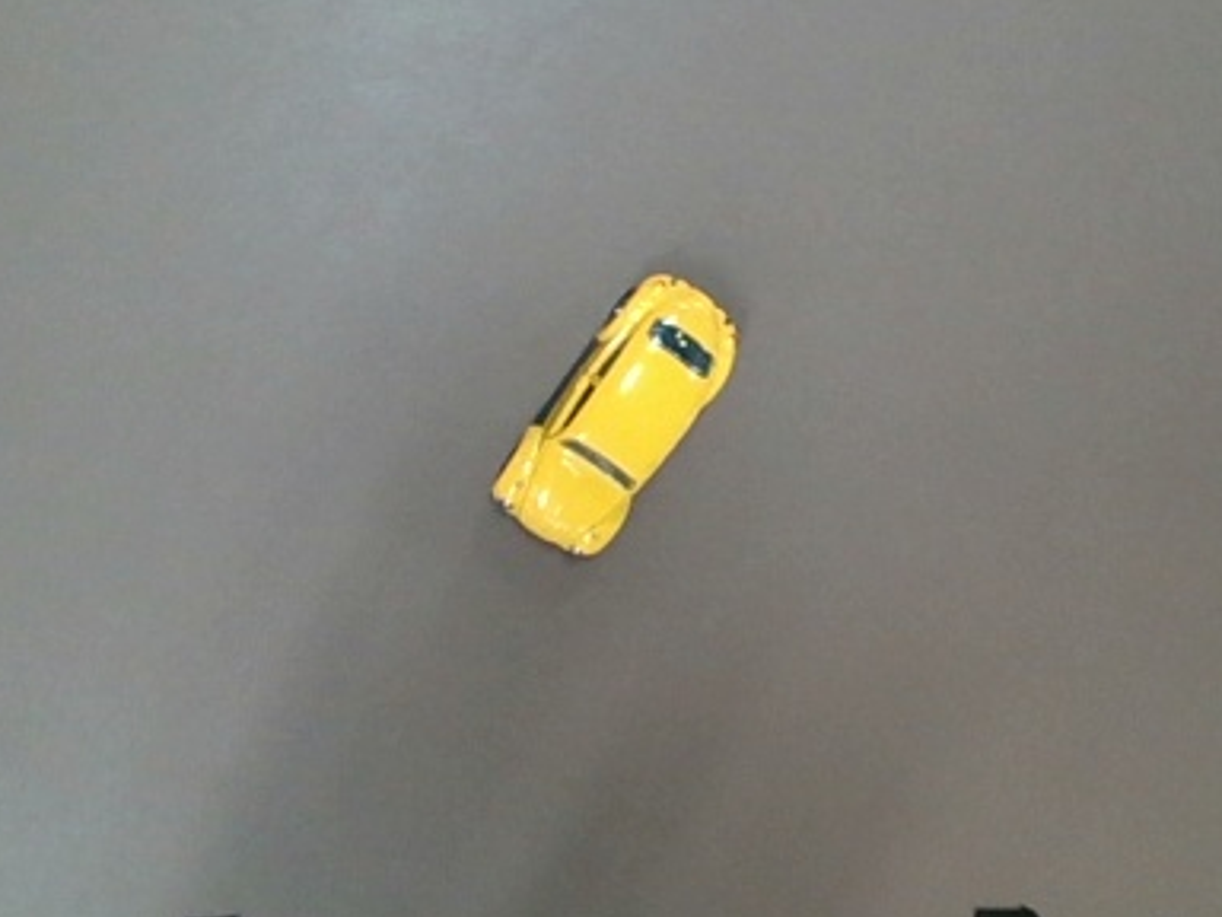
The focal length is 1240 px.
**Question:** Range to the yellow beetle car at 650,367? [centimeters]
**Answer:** The depth is 44.2 centimeters.

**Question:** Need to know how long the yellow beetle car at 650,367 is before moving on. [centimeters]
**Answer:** It measures roughly 10.8 centimeters.

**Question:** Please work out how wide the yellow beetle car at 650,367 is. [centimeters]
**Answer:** My estimate is 4.6 centimeters.

